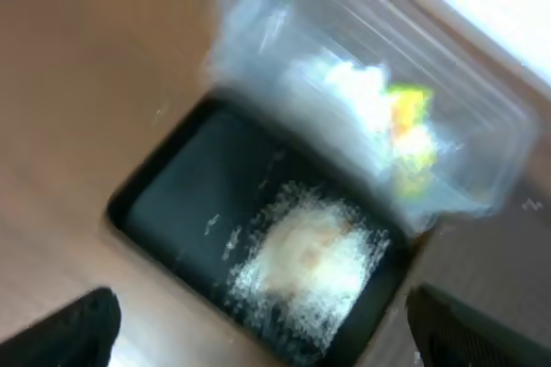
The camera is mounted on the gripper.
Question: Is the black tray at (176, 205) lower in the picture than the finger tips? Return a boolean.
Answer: false

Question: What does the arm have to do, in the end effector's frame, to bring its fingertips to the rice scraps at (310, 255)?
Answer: right 5.3 cm, then down 15.5 cm, then forward 22.0 cm

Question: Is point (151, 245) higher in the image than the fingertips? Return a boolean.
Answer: true

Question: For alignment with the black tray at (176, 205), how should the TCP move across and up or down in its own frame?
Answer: left 8.8 cm, then down 9.9 cm

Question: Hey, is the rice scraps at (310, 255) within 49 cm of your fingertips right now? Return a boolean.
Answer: true

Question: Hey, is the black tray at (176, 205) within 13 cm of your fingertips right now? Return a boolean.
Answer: false

